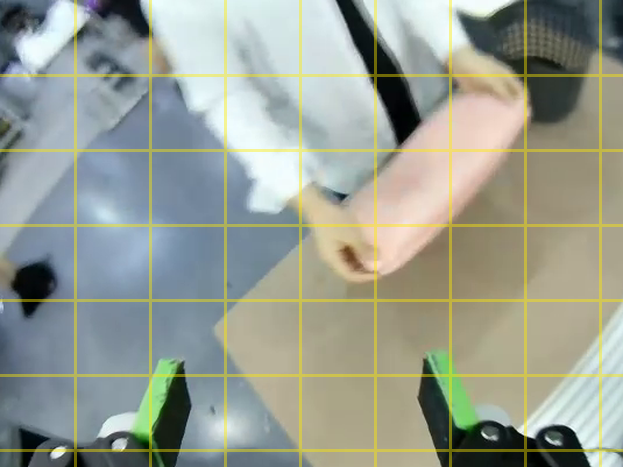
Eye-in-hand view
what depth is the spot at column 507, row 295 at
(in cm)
73.0 centimeters.
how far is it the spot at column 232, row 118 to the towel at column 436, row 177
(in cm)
34.5 centimeters.
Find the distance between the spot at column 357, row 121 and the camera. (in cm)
83.4 centimeters.
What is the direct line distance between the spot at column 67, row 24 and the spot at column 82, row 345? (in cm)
246.3 centimeters.
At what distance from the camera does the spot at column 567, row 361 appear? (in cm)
63.6 centimeters.
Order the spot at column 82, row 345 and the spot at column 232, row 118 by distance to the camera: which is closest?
The spot at column 232, row 118.
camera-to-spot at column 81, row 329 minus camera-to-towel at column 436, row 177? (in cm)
162.9 centimeters.
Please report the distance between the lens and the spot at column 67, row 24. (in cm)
269.9 centimeters.
